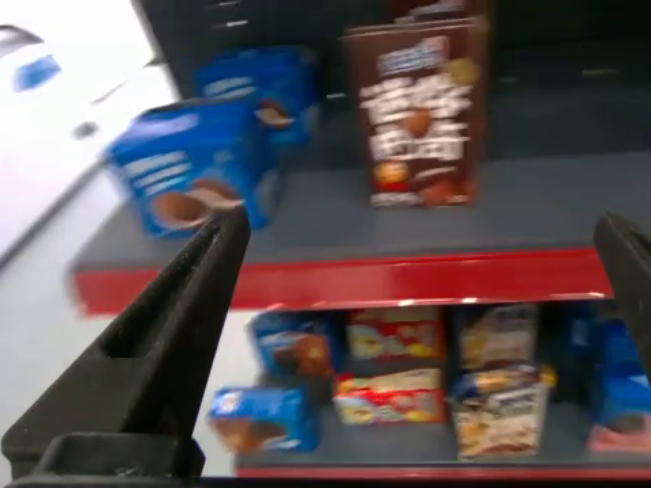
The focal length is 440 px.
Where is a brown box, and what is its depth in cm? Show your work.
Pixel: (415, 60)
Opposite edges: (360, 120), (483, 109)
Apparent size = sqrt((483 - 360)**2 + (120 - 109)**2) = 123 px
Real size ~ 9.2 cm
Distance = focal length * real size / apparent size = 440 * 9.2 / 123 = 32.9 cm
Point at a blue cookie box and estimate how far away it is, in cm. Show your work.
Pixel: (280, 405)
Opposite edges: (210, 417), (316, 420)
Apparent size = sqrt((316 - 210)**2 + (420 - 417)**2) = 106 px
Real size ~ 14.3 cm
Distance = focal length * real size / apparent size = 440 * 14.3 / 106 = 59.4 cm
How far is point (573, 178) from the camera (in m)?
0.394
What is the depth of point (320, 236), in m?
0.370
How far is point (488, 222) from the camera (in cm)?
36.0
